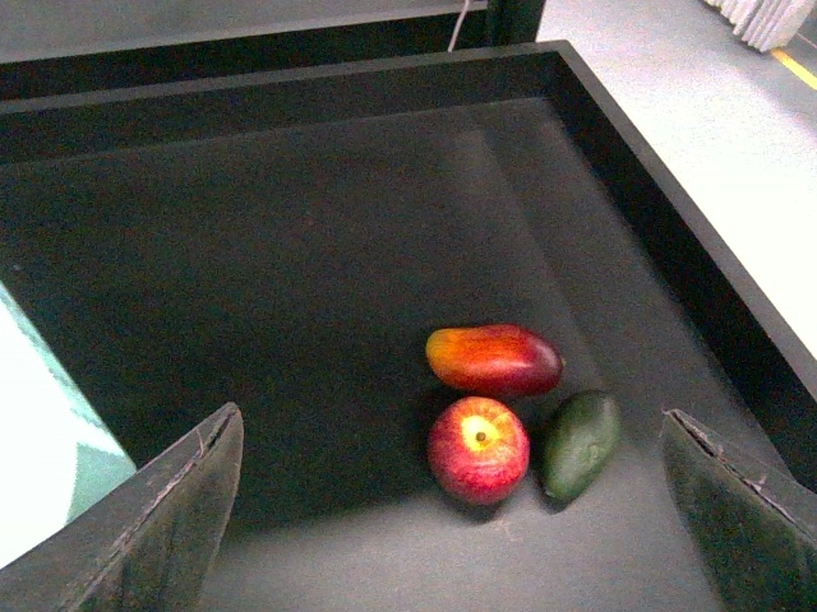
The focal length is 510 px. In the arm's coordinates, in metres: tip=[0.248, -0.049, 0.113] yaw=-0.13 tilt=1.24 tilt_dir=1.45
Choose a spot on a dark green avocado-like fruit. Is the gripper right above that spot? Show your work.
Dark green avocado-like fruit: at (576, 444)
Spot straight below the gripper: below the image
Offset right in the image: about 0.124 m
Offset up in the image: about 0.139 m
Image right, in the arm's axes = (cos(yaw), sin(yaw)) = (cos(-0.13), sin(-0.13)) = (0.992, -0.130)
Image up, in the arm's axes = (-sin(yaw), cos(yaw)) = (0.130, 0.992)
Move = offset right * image right + offset up * image up = 0.124 * (0.992, -0.130) + 0.139 * (0.130, 0.992) = (0.141, 0.122) m
Target = tip + move = (0.248, -0.049) + (0.141, 0.122) = (0.389, 0.073) m
Length of the move = sqrt(0.141^2 + 0.122^2) = 0.186 m
Lined up (within 0.02 m)? 0.186 >= 0.02, so no
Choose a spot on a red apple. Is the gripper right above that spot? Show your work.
Red apple: at (479, 449)
Spot straight below the gripper: below the image
Offset right in the image: about 0.044 m
Offset up in the image: about 0.127 m
Image right, in the arm's axes = (cos(yaw), sin(yaw)) = (cos(-0.13), sin(-0.13)) = (0.992, -0.130)
Image up, in the arm's axes = (-sin(yaw), cos(yaw)) = (0.130, 0.992)
Move = offset right * image right + offset up * image up = 0.044 * (0.992, -0.130) + 0.127 * (0.130, 0.992) = (0.060, 0.120) m
Target = tip + move = (0.248, -0.049) + (0.060, 0.120) = (0.308, 0.071) m
Length of the move = sqrt(0.060^2 + 0.120^2) = 0.134 m
Lined up (within 0.02 m)? 0.134 >= 0.02, so no
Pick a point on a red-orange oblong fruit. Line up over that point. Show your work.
Red-orange oblong fruit: at (494, 358)
Spot straight below the gripper: below the image
Offset right in the image: about 0.066 m
Offset up in the image: about 0.218 m
Image right, in the arm's axes = (cos(yaw), sin(yaw)) = (cos(-0.13), sin(-0.13)) = (0.992, -0.130)
Image up, in the arm's axes = (-sin(yaw), cos(yaw)) = (0.130, 0.992)
Move = offset right * image right + offset up * image up = 0.066 * (0.992, -0.130) + 0.218 * (0.130, 0.992) = (0.094, 0.208) m
Target = tip + move = (0.248, -0.049) + (0.094, 0.208) = (0.342, 0.159) m
Length of the move = sqrt(0.094^2 + 0.208^2) = 0.228 m
Lined up to begin with (within 0.02 m)? 0.228 >= 0.02, so no
